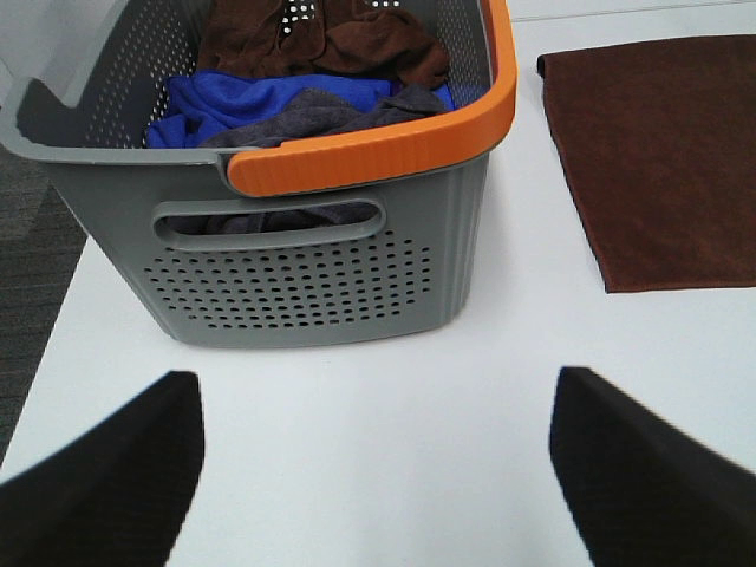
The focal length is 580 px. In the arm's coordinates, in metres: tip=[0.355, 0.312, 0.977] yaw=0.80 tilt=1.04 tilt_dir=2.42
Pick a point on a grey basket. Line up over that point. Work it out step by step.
Grey basket: pixel (384, 277)
Where the gripper would land: below the picture
Offset right in the picture ≈ -0.005 m
Offset up in the picture ≈ 0.163 m
Picture right, in the arm's axes = (cos(yaw), sin(yaw)) = (cos(0.80), sin(0.80)) = (0.697, 0.717)
Picture up, in the arm's axes = (-sin(yaw), cos(yaw)) = (-0.717, 0.697)
Move = offset right · picture right + offset up · picture up = -0.005 · (0.697, 0.717) + 0.163 · (-0.717, 0.697) = (-0.120, 0.110) m
Target = tip + move = (0.355, 0.312) + (-0.120, 0.110) = (0.235, 0.422) m
Distance to move = √((-0.120)² + 0.110²) = 0.163 m
Lined up to begin with (within 0.02 m)? 0.163 ≥ 0.02, so no
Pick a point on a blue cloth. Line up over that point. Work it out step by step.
Blue cloth: pixel (210, 103)
Where the gripper would land: below the picture
Offset right in the picture ≈ -0.141 m
Offset up in the picture ≈ 0.335 m
Picture right, in the arm's axes = (cos(yaw), sin(yaw)) = (cos(0.80), sin(0.80)) = (0.697, 0.717)
Picture up, in the arm's axes = (-sin(yaw), cos(yaw)) = (-0.717, 0.697)
Move = offset right · picture right + offset up · picture up = -0.141 · (0.697, 0.717) + 0.335 · (-0.717, 0.697) = (-0.338, 0.132) m
Target = tip + move = (0.355, 0.312) + (-0.338, 0.132) = (0.017, 0.444) m
Distance to move = √((-0.338)² + 0.132²) = 0.363 m
Lined up to begin with (within 0.02 m)? 0.363 ≥ 0.02, so no
